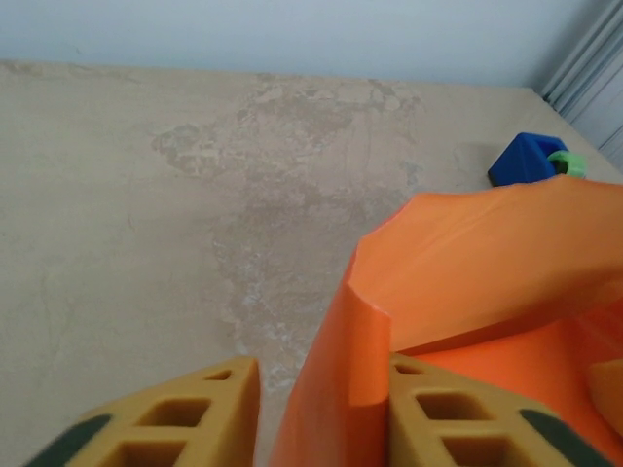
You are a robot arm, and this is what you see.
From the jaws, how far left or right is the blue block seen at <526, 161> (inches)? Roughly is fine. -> 10 in to the right
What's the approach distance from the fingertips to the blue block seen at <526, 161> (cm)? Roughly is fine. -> 35 cm
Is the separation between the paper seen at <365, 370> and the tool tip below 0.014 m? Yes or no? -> No
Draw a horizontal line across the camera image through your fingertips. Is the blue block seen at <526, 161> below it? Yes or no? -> No
